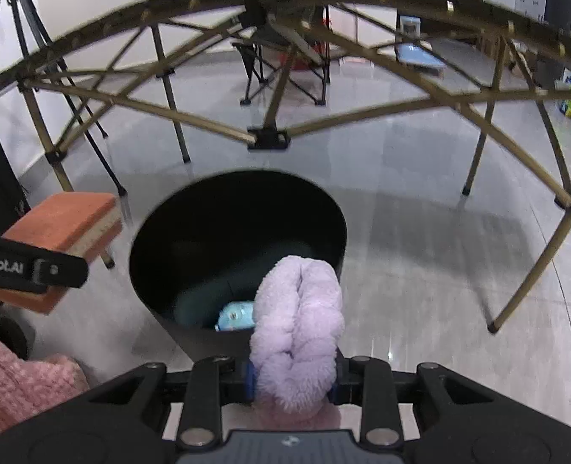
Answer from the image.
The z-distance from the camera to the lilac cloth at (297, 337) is 111 millimetres.
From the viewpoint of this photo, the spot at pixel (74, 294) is 599 millimetres away.
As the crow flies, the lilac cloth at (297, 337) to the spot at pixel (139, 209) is 799 millimetres.
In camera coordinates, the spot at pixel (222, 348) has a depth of 247 millimetres.
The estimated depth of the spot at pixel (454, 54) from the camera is 2389 millimetres.
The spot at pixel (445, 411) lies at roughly 56 millimetres from the camera.
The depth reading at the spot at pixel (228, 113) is 1196 millimetres.
